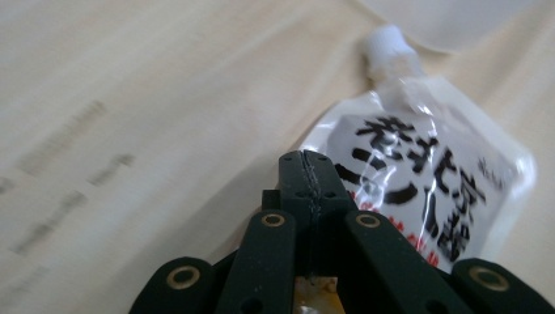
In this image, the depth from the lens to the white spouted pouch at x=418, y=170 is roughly 100 mm.
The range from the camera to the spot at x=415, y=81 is 120 mm.
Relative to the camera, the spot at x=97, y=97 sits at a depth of 123 mm.
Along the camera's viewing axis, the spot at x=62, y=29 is 130 mm out.
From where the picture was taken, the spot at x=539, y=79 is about 147 mm away.
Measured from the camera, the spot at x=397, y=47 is 136 mm away.
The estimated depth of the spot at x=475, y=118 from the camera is 137 mm.
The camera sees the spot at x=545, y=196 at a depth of 130 mm.
